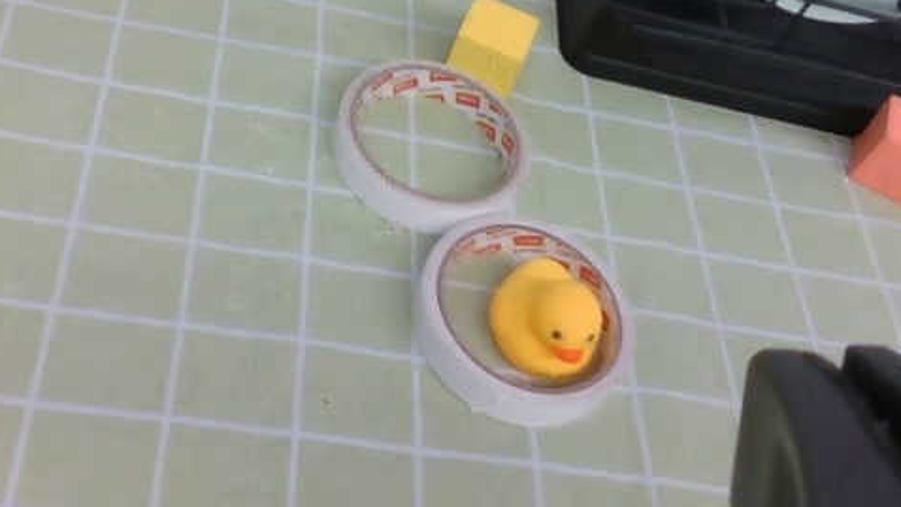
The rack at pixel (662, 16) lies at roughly 609mm from the camera.
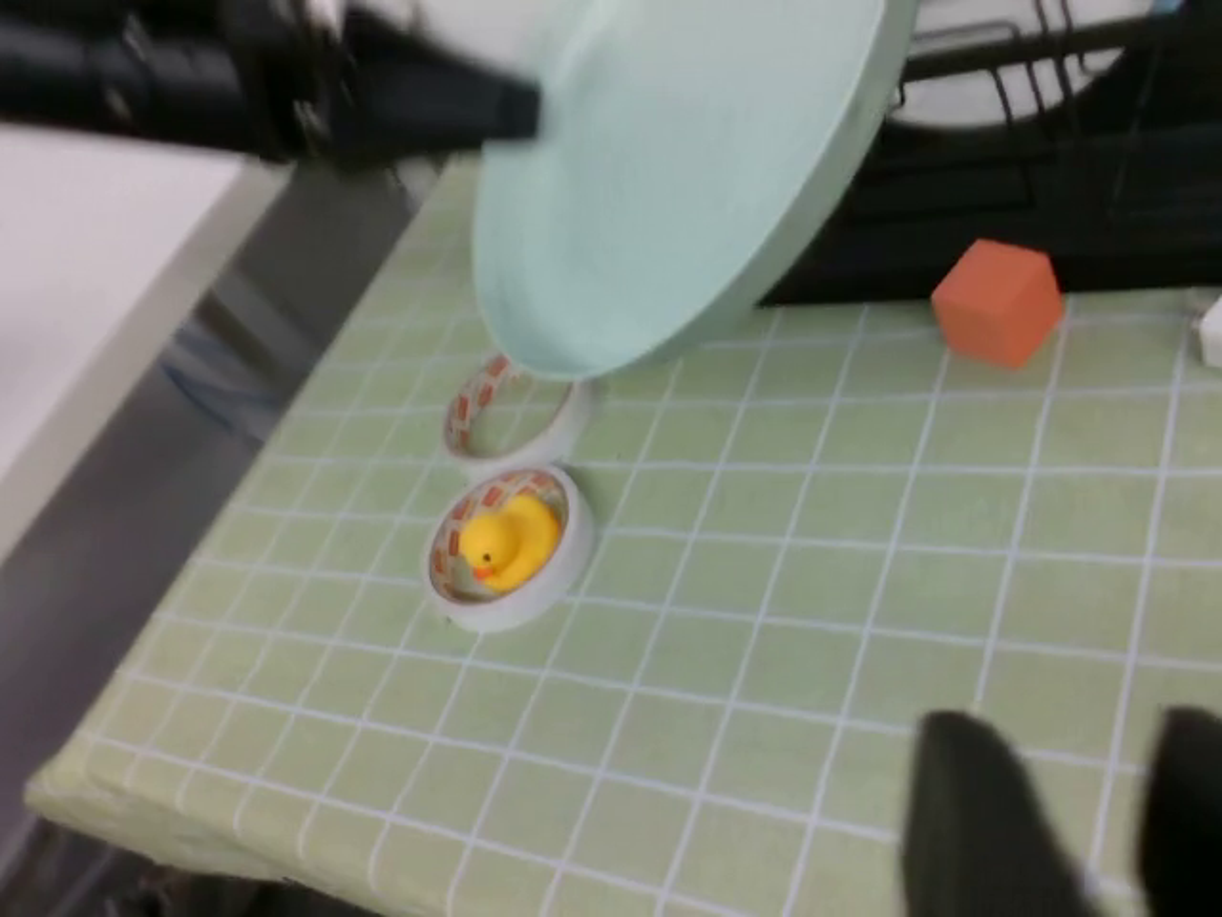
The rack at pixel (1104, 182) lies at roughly 512mm from the camera.
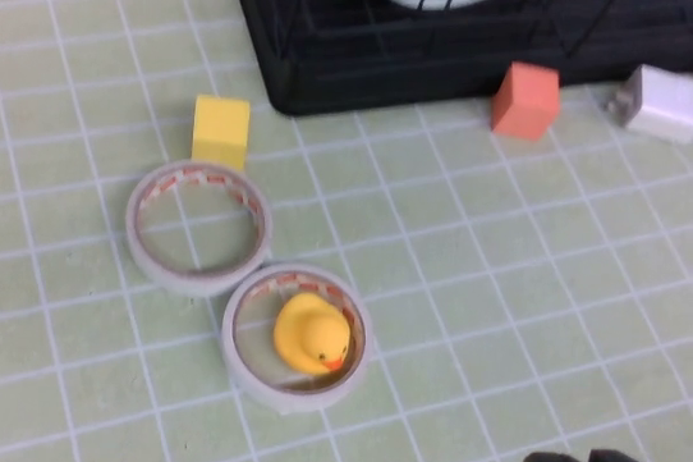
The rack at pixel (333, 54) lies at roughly 557mm from the camera.
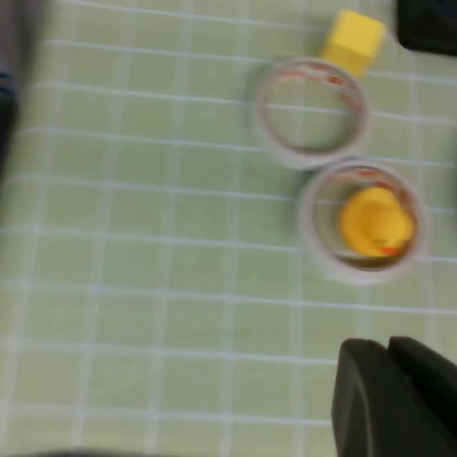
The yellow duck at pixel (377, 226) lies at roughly 405mm from the camera.
